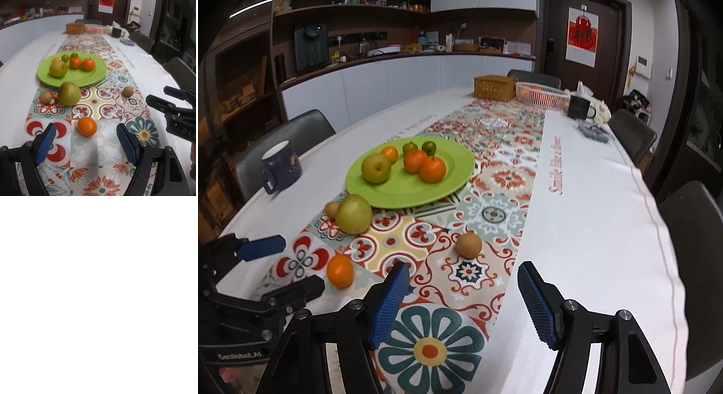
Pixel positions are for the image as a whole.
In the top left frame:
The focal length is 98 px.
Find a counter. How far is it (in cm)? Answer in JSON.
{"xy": [12, 89], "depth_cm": 23.6}
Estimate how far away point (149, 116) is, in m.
0.20
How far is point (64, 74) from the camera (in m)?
0.28
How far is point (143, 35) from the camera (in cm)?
62.0
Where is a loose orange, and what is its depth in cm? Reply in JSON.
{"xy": [87, 126], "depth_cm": 15.3}
